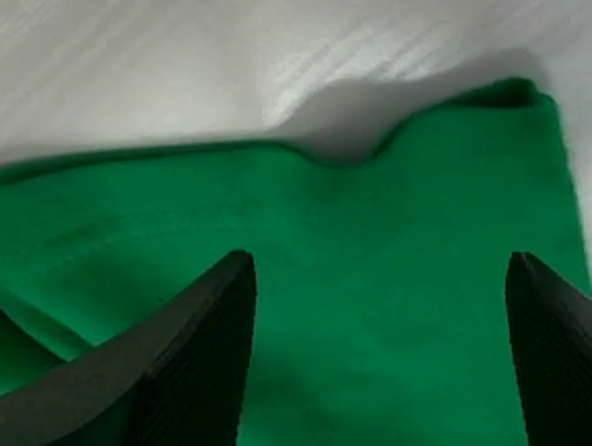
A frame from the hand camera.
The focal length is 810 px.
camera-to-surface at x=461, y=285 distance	18.5 centimeters.
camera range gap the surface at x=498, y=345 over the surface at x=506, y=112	4.6 centimeters.
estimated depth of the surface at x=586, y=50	14.6 centimeters.
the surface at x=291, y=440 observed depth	22.3 centimeters.
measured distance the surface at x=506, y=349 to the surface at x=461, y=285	2.7 centimeters.
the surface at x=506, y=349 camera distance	20.0 centimeters.
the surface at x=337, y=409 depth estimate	21.5 centimeters.
